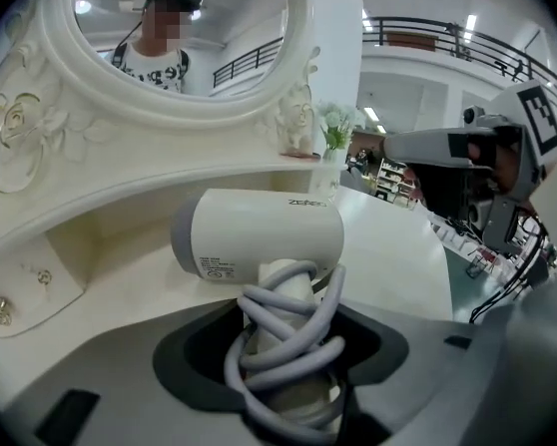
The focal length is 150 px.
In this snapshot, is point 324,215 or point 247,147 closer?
point 324,215

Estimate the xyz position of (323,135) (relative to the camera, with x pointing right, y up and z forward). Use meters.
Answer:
(0.152, 0.299, 0.457)

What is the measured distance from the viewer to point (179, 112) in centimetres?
16.5

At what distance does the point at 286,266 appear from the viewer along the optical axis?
0.085 meters

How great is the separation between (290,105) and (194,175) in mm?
315

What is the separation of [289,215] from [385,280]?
0.157 meters

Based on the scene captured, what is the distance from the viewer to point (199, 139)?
21.3 centimetres

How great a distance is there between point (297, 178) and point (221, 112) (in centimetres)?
20.3

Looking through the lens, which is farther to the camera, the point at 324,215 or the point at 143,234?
the point at 143,234

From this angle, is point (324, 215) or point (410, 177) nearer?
point (324, 215)

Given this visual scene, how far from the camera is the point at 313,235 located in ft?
0.308

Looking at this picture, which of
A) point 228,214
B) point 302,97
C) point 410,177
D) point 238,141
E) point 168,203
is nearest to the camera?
point 228,214

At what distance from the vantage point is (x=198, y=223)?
0.280ft

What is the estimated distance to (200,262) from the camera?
9.1 cm

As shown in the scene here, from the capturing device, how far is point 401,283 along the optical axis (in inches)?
5.84

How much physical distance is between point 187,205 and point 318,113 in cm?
48.5

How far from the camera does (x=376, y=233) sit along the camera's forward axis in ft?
0.832

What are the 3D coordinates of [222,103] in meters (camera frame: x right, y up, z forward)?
(-0.094, 0.197, 0.203)

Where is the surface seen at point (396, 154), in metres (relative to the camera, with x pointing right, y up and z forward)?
(0.107, 0.064, 0.109)

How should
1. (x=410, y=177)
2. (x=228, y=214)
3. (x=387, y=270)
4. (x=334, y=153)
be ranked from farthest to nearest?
1. (x=334, y=153)
2. (x=387, y=270)
3. (x=410, y=177)
4. (x=228, y=214)

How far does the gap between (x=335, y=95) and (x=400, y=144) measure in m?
0.622

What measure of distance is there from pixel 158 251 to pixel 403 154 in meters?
0.290

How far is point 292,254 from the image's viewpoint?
0.307ft
